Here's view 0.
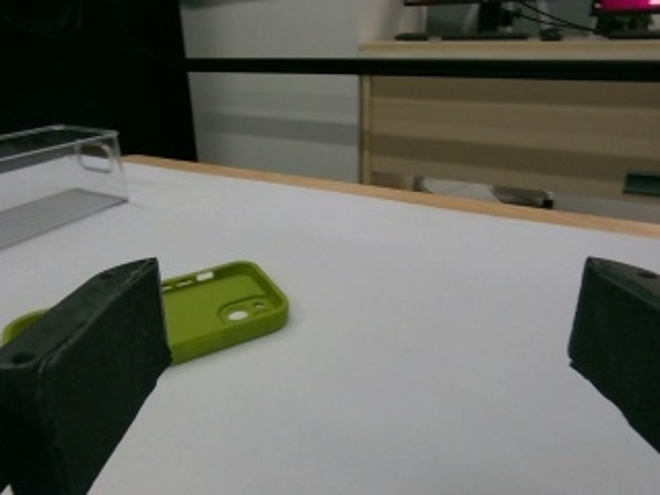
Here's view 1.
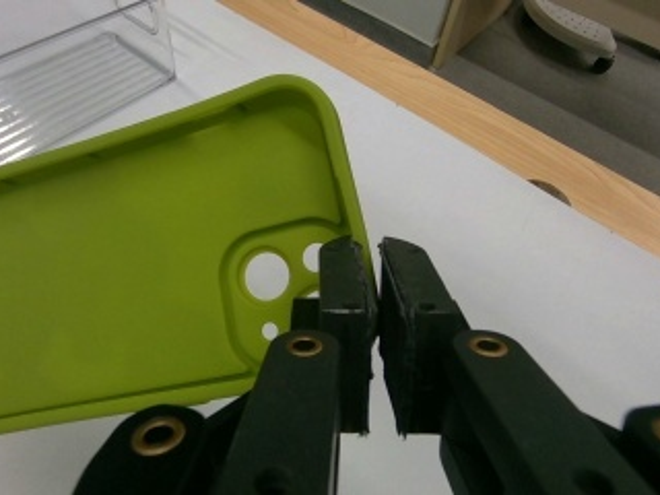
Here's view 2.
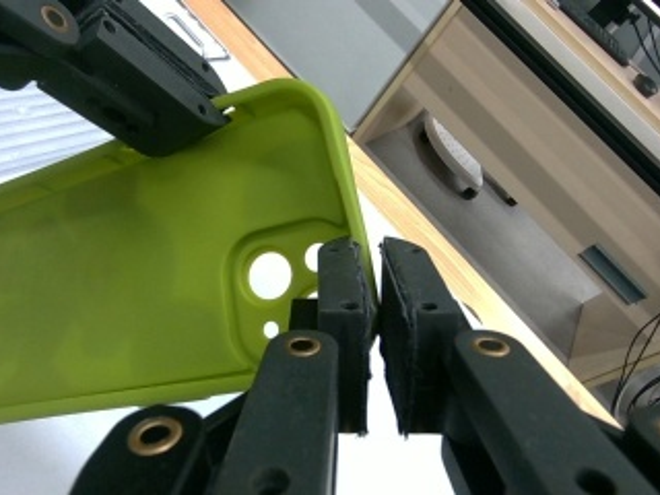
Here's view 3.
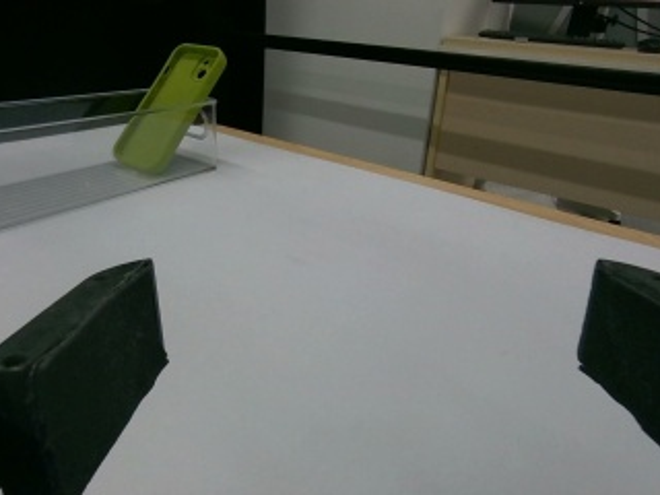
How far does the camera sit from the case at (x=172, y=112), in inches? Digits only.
16.8

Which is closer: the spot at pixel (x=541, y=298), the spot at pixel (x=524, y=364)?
spot at pixel (x=524, y=364)

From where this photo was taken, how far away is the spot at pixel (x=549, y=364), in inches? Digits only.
9.4

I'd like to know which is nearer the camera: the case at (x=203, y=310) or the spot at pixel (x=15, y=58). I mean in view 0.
case at (x=203, y=310)

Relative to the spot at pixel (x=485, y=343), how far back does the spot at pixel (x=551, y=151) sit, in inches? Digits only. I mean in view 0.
42.6

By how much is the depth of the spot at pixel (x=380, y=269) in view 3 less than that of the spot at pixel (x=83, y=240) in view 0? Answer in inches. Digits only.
2.9

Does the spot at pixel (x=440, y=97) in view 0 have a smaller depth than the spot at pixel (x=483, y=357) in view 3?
nope

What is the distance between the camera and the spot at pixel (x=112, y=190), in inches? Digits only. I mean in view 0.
18.2

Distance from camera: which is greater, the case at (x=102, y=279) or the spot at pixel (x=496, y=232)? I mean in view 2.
spot at pixel (x=496, y=232)

